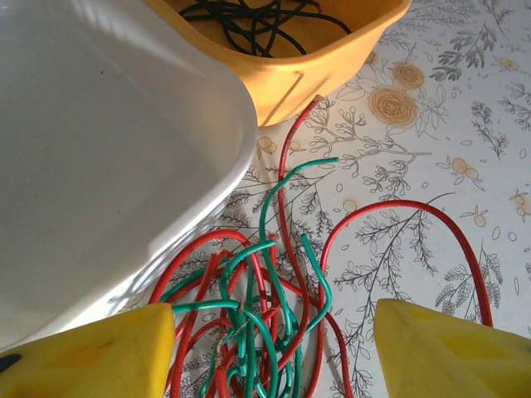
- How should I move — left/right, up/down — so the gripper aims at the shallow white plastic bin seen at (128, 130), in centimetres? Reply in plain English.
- The move is 9.0 cm left and 2.3 cm up.
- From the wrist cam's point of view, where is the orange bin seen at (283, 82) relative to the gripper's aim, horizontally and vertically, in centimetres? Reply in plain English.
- Just 0.6 cm right and 5.3 cm up.
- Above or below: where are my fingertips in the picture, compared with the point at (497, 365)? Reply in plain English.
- The fingertips appear above the point at (497, 365) in the picture.
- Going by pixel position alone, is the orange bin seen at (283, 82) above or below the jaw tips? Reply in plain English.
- In the image, the orange bin seen at (283, 82) is above the jaw tips.
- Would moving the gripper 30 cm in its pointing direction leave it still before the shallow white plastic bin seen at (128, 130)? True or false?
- false
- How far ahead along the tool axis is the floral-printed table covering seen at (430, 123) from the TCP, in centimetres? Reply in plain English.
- 17.6 cm ahead.
